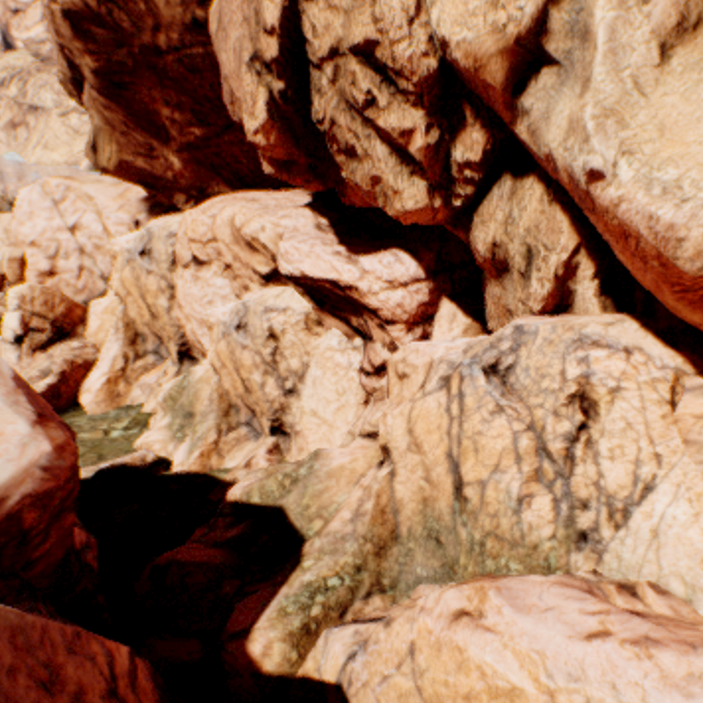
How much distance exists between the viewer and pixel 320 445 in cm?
2566

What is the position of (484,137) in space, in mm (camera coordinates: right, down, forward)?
(3389, -5170, 16168)

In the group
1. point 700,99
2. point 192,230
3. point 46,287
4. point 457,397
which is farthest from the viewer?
point 46,287

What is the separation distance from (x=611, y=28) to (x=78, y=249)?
37584mm

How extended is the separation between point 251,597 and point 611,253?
40.8 ft

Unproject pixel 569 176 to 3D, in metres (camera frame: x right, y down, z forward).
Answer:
(4.16, -3.21, 12.02)

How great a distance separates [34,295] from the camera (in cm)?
3821

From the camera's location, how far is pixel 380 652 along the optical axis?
11.5 metres

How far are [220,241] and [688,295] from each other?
21831 mm

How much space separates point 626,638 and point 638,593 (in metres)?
2.01

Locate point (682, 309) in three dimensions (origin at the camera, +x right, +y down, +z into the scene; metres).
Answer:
(6.47, -0.79, 11.85)

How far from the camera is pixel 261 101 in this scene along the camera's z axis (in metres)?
18.8

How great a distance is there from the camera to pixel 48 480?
1130 centimetres

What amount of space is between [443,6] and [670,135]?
6273mm

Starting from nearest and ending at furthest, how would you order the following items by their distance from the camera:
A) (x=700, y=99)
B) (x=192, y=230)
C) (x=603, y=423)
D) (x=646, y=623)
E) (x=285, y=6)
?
1. (x=646, y=623)
2. (x=700, y=99)
3. (x=603, y=423)
4. (x=285, y=6)
5. (x=192, y=230)

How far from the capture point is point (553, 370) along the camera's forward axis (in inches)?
539

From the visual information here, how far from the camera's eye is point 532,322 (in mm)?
15296

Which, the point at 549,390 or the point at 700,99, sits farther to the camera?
the point at 549,390

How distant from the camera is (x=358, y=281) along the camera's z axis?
72.1 feet

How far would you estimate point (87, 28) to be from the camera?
28784mm

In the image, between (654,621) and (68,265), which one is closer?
(654,621)

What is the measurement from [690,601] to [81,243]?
4018cm
